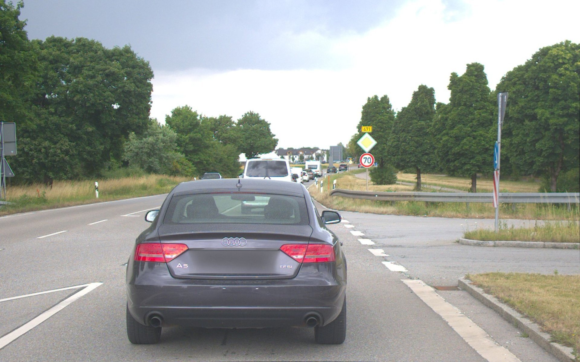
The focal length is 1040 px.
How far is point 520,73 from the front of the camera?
62.2m

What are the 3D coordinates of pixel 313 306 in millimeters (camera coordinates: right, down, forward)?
(187, 961, 7745)

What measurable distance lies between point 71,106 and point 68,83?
1.58 m

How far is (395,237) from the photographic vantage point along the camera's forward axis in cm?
2327

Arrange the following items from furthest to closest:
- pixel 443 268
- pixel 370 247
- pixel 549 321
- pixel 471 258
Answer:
pixel 370 247
pixel 471 258
pixel 443 268
pixel 549 321

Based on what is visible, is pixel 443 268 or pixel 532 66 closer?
pixel 443 268

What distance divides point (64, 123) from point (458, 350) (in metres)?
58.4

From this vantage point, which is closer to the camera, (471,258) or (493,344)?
(493,344)

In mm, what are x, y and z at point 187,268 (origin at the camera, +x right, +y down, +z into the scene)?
(-753, 681, 7768)

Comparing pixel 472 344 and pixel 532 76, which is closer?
pixel 472 344

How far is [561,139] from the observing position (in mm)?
60070

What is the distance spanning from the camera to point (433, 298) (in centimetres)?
1214

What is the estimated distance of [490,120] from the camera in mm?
78495

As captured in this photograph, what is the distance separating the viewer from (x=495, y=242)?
20.6 metres

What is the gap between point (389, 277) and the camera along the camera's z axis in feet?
48.0

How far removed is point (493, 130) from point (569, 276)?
216 ft

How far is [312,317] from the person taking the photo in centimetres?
769

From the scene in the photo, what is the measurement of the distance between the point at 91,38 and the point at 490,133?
1199 inches

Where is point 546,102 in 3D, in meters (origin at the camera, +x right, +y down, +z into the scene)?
(15.16, -4.36, 60.84)

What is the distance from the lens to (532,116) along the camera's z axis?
200 feet

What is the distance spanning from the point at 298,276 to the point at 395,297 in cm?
462

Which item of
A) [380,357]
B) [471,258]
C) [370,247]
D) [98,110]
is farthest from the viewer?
[98,110]

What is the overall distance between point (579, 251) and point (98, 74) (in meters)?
49.6
